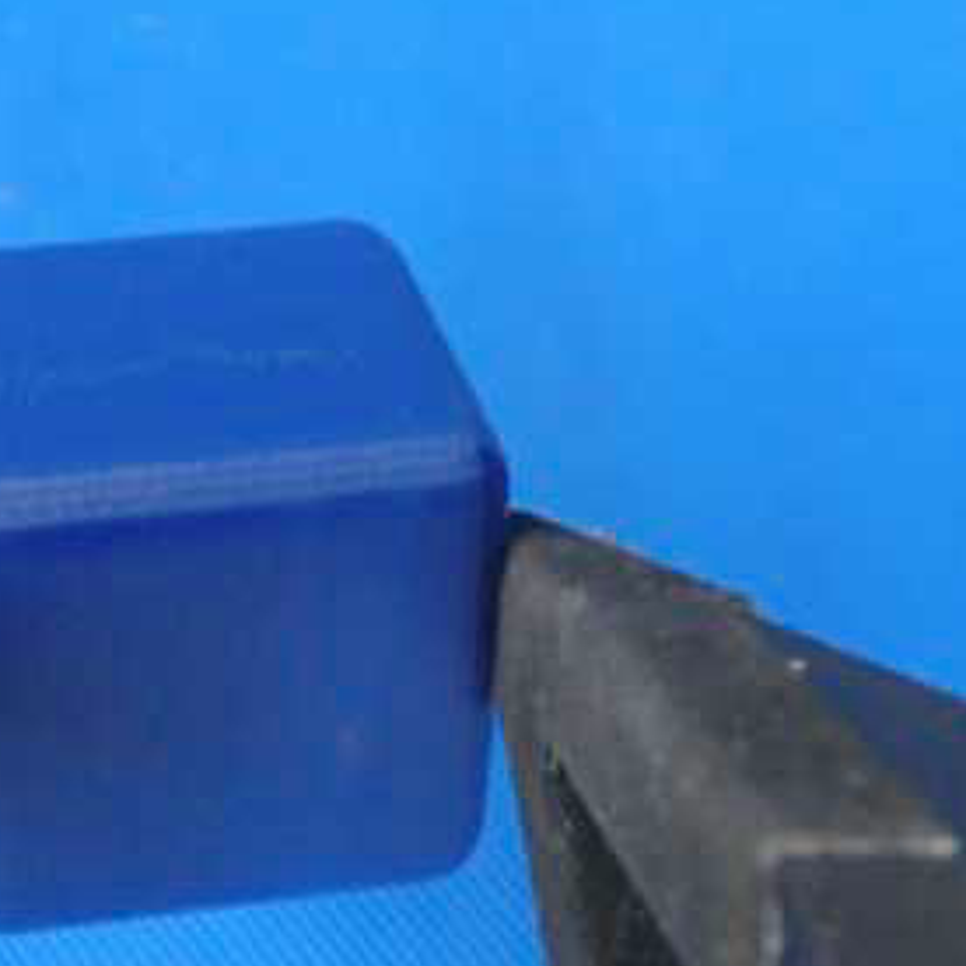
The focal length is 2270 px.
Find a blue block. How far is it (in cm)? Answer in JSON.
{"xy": [194, 572], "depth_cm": 12.7}
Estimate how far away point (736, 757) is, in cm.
10.3
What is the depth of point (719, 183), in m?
0.250
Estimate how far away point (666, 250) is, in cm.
24.8
